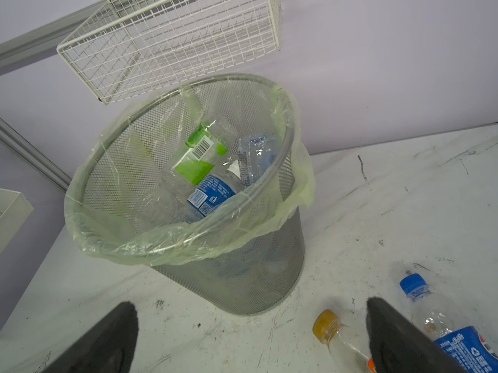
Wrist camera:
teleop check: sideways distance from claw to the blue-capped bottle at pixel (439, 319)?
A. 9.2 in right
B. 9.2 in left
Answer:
A
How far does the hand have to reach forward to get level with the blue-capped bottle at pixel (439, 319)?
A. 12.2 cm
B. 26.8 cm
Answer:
A
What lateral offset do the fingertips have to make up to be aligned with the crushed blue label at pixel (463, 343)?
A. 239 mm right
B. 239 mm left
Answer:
A
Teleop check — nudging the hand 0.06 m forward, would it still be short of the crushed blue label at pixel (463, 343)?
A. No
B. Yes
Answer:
B
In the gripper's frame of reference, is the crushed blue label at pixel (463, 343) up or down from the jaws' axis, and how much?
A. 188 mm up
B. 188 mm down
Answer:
B
